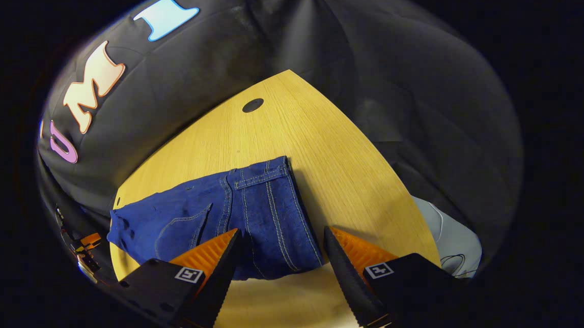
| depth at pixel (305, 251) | 12.6cm. |
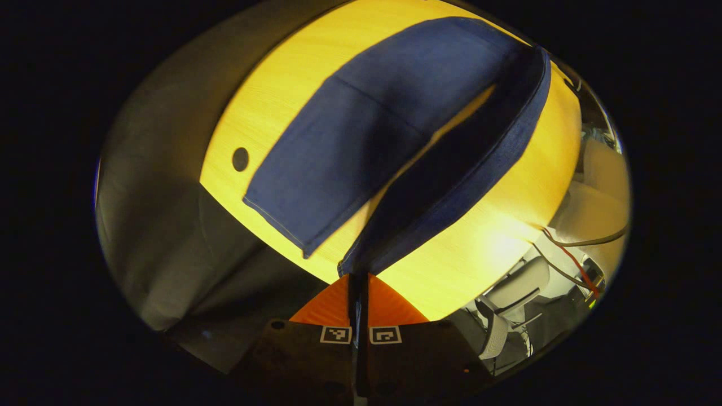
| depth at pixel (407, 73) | 18.7cm. |
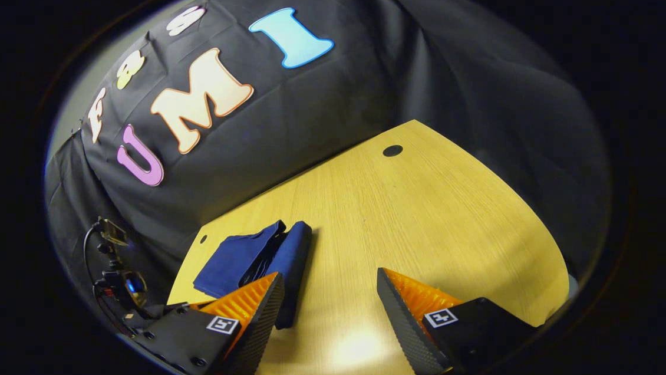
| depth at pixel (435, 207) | 29.4cm. |
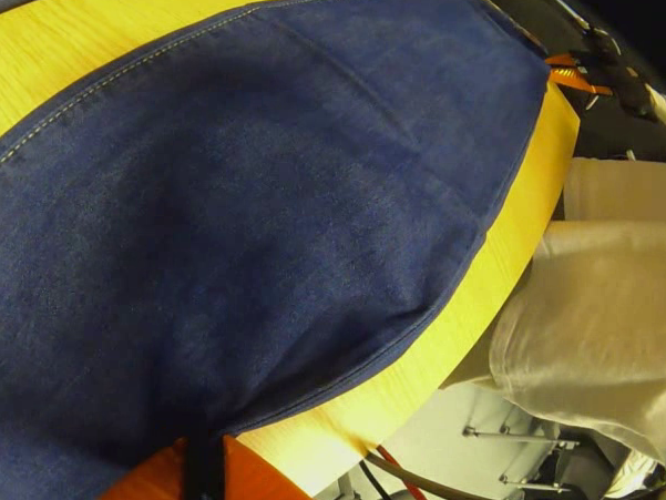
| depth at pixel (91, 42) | 10.8cm. |
